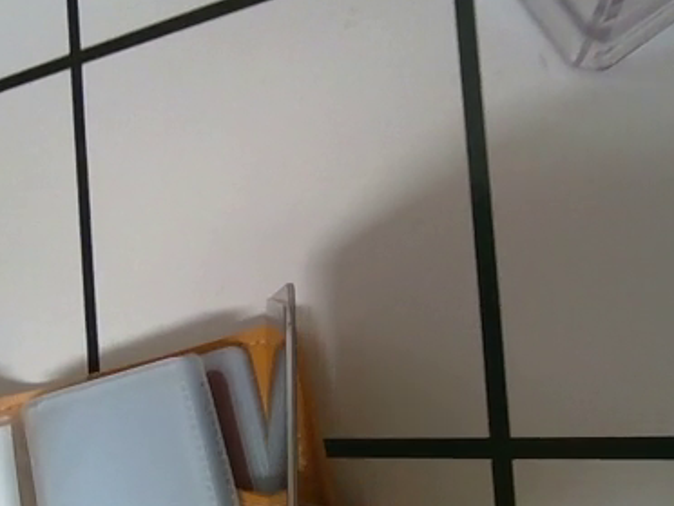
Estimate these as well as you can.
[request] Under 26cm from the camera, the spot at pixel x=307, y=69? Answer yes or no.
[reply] Yes
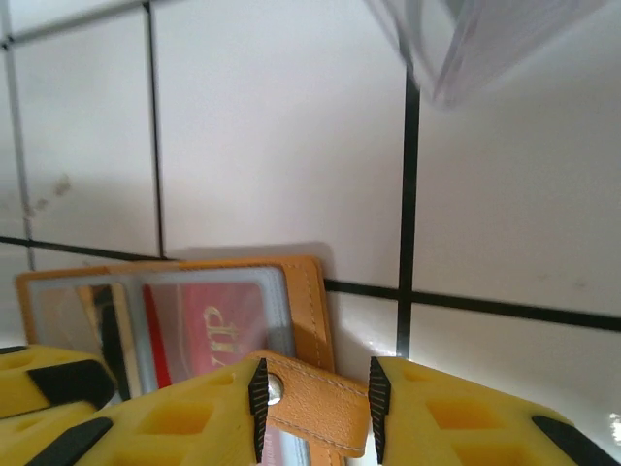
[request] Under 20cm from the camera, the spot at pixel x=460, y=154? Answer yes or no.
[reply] Yes
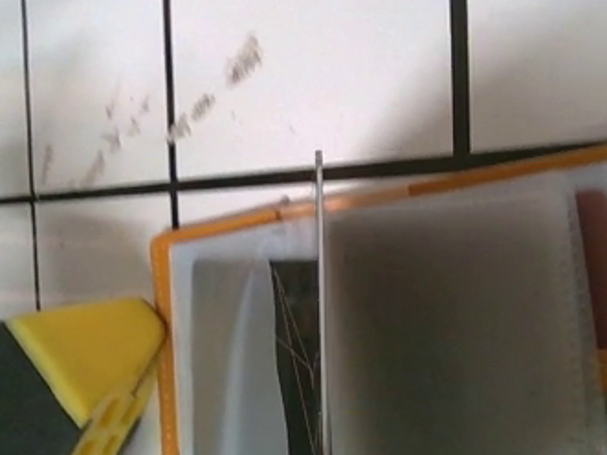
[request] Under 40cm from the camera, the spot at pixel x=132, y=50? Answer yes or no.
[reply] Yes
